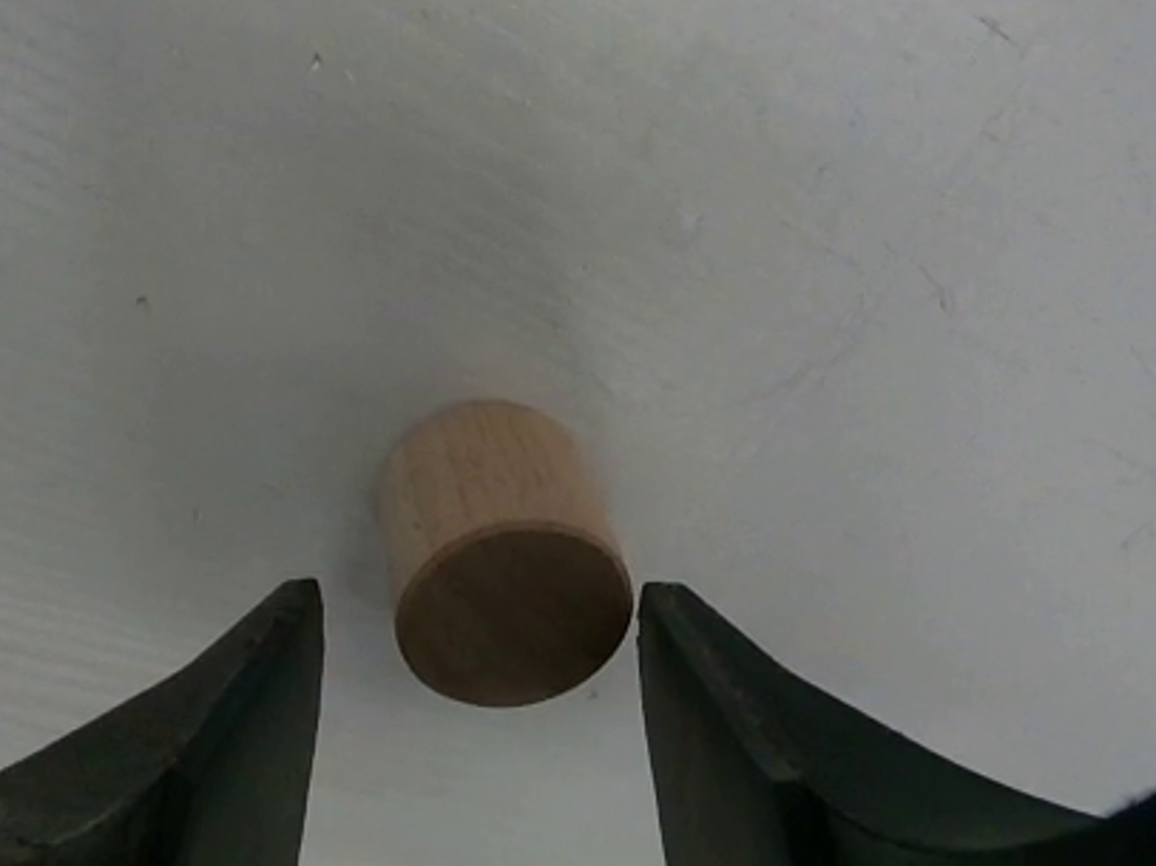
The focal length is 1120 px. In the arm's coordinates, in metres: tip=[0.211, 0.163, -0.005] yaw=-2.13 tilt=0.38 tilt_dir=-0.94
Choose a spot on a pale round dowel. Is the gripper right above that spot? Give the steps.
Pale round dowel: pixel (506, 560)
Spot straight below the gripper: (489, 586)
Offset right in the image: about -0.001 m
Offset up in the image: about 0.016 m
Image right, in the arm's axes = (cos(yaw), sin(yaw)) = (cos(-2.13), sin(-2.13)) = (-0.531, -0.848)
Image up, in the arm's axes = (-sin(yaw), cos(yaw)) = (0.848, -0.531)
Move = offset right * image right + offset up * image up = -0.001 * (-0.531, -0.848) + 0.016 * (0.848, -0.531) = (0.014, -0.008) m
Goal = tip + move = (0.211, 0.163) + (0.014, -0.008) = (0.225, 0.155) m
Length of the move = sqrt(0.014^2 + (-0.008)^2) = 0.016 m
Lined up (within 0.02 m)? 0.016 < 0.02, so yes
